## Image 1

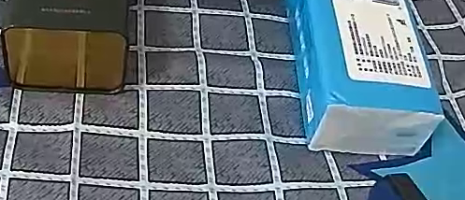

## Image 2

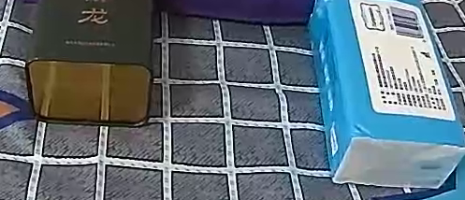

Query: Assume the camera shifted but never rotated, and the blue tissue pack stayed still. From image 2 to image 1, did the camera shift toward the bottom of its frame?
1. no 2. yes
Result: 2
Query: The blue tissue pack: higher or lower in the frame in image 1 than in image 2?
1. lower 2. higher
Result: 2
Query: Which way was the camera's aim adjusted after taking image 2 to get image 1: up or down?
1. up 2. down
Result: 2
